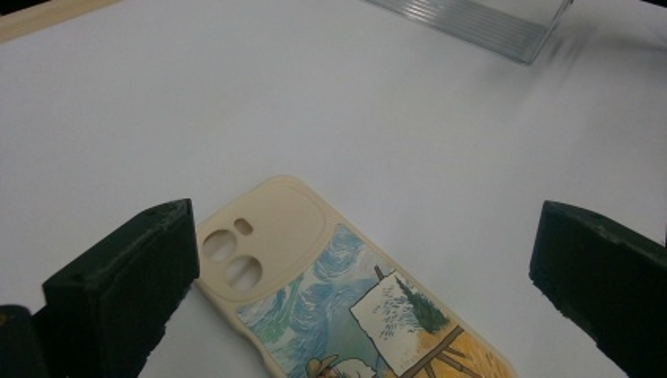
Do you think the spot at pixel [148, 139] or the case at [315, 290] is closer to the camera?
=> The case at [315, 290] is nearer the lens.
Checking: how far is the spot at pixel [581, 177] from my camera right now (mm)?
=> Maybe 250 mm.
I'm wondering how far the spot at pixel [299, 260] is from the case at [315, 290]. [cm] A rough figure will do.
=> My estimate is 2 cm.
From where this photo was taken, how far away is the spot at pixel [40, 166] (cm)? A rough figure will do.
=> About 22 cm from the camera.
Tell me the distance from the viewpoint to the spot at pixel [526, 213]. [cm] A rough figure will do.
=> Around 23 cm.
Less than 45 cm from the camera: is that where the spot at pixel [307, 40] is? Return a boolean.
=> True
